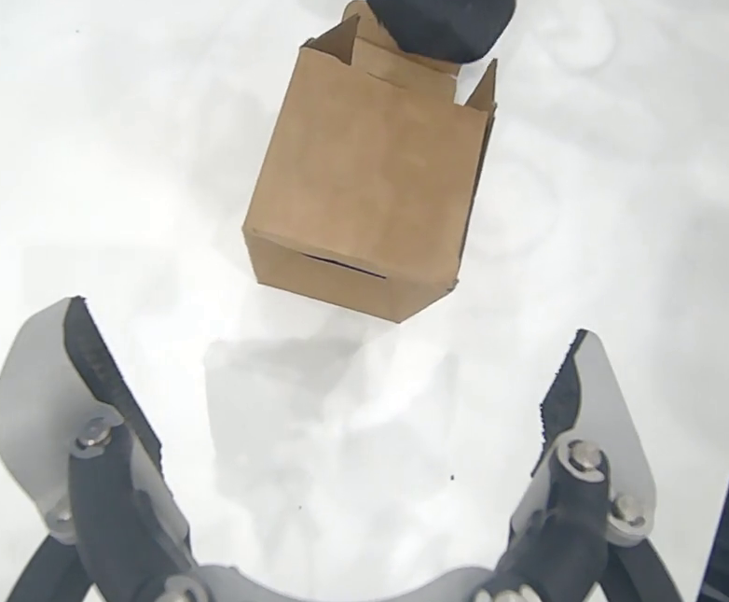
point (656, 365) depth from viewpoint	272 millimetres
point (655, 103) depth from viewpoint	312 millimetres
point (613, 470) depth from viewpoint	85 millimetres
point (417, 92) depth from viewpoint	181 millimetres
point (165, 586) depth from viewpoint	59 millimetres
